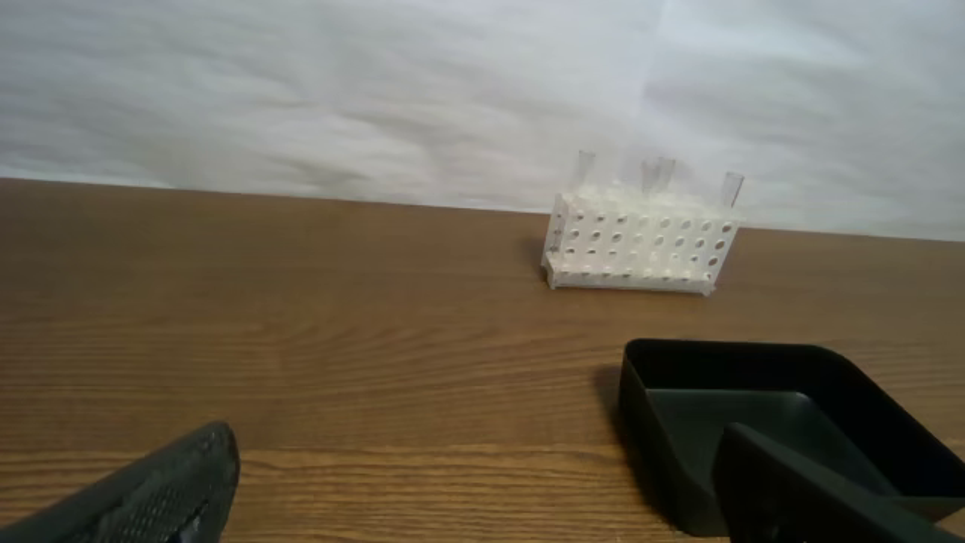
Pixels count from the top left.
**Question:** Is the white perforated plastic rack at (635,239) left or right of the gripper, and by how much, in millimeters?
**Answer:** 145 millimeters to the right to line up with the white perforated plastic rack at (635,239).

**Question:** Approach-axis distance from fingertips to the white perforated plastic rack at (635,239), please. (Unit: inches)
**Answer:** 14.4 inches.

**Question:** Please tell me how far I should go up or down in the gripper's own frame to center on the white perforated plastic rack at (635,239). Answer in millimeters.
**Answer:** The gripper's vertical error to the white perforated plastic rack at (635,239), expressed in its own frame, is 103 millimeters down.

